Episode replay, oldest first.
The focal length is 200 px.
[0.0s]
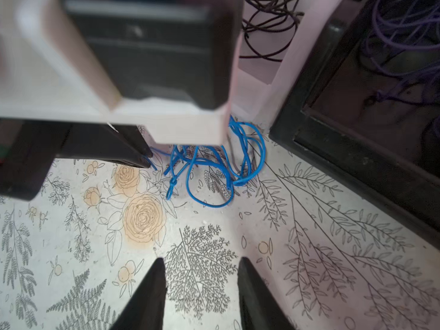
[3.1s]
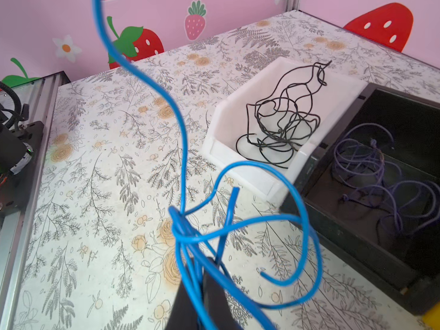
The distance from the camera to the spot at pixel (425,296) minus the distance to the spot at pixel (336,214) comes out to -8.0 centimetres.
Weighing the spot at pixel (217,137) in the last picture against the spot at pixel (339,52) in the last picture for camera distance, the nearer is the spot at pixel (217,137) in the last picture.
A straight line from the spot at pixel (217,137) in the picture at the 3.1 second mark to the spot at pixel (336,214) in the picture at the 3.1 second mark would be 16.4 centimetres long.
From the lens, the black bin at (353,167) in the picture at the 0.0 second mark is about 12.2 centimetres away.
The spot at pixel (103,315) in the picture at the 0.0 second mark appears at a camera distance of 15.9 centimetres.
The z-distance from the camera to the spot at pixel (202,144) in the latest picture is 32.8 centimetres.
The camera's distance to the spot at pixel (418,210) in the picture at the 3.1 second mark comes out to 24.5 centimetres.
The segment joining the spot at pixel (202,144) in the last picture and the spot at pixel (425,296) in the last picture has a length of 27.0 centimetres.
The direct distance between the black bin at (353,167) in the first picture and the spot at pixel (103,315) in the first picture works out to 20.6 centimetres.
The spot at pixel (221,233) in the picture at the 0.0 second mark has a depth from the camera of 15.9 centimetres.
